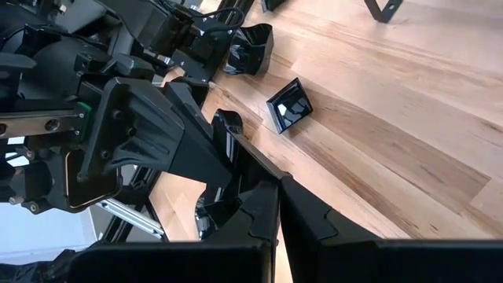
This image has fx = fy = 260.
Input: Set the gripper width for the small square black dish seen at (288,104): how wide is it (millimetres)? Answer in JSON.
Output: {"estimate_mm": 59}
